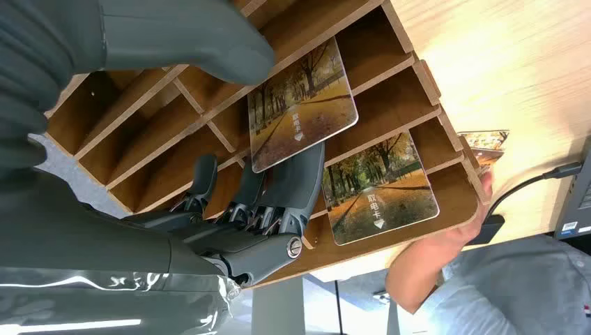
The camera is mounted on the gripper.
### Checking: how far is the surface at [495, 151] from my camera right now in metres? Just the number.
0.286

